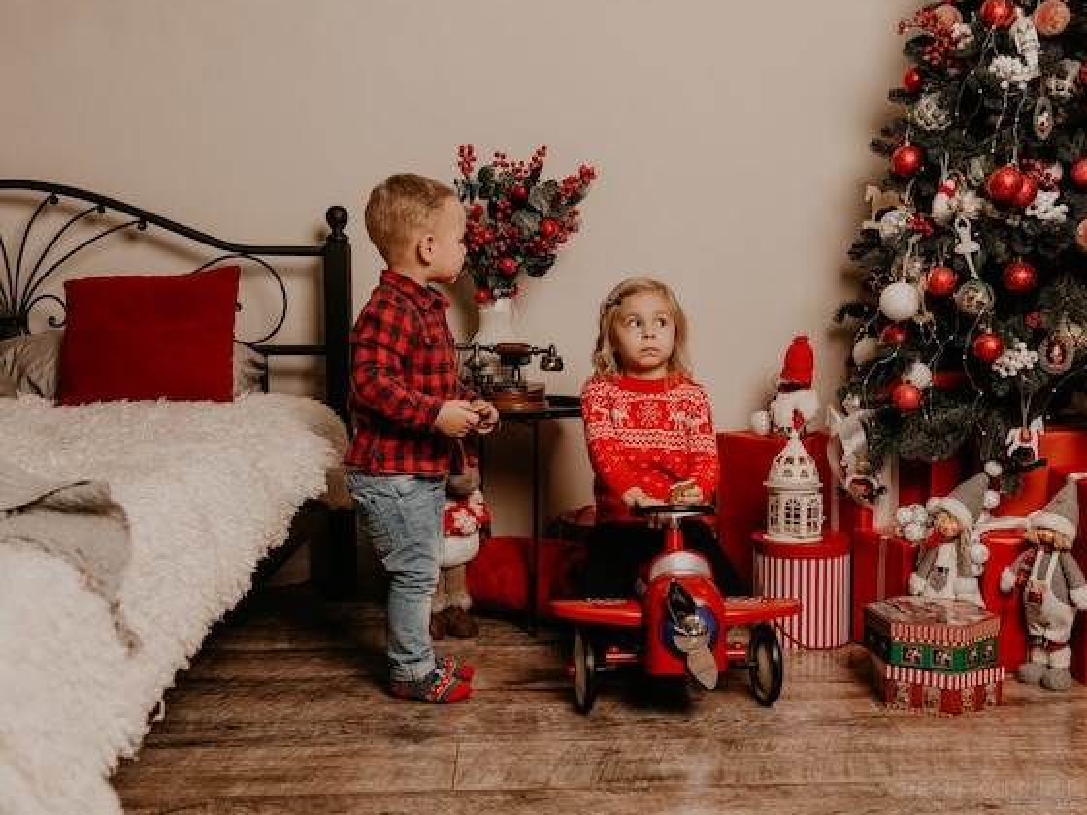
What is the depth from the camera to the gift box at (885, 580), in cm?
267.8
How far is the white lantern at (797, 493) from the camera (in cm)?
268.8
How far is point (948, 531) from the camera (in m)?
2.484
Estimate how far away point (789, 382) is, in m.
2.895
